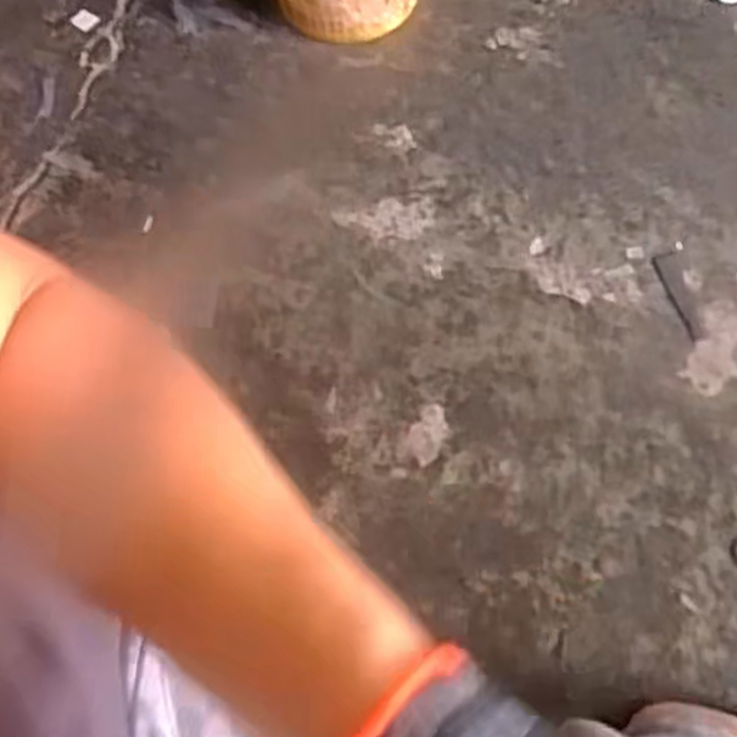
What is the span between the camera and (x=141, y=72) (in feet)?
3.86

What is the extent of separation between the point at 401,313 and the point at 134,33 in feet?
1.88

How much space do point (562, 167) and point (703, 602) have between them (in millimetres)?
531

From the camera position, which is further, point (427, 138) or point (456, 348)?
point (427, 138)

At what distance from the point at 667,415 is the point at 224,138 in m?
0.66

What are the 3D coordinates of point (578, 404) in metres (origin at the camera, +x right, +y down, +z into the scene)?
(0.225, 0.035, 0.950)

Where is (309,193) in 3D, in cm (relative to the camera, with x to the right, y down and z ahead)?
(-7.2, -22.2, 110.2)

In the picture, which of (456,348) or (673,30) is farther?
(673,30)

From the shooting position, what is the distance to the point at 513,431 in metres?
0.95

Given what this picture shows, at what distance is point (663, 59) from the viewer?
44.48 inches

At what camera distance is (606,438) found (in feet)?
3.06

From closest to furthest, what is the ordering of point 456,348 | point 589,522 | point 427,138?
point 589,522 < point 456,348 < point 427,138

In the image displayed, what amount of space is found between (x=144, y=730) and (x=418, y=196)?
0.78m

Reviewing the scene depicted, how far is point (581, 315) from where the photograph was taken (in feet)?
3.27

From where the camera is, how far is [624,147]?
1.09 m

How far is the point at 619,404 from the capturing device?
3.103 feet

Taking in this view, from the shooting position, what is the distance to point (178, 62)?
120.0 centimetres

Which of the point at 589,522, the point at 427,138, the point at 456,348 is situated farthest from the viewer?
the point at 427,138

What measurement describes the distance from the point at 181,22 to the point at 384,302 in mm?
535

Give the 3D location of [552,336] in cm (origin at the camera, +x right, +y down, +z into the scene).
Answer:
(20.6, -3.8, 98.8)

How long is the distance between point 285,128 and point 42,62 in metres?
0.35

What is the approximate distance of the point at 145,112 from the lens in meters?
1.17

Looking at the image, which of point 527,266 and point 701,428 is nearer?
point 701,428
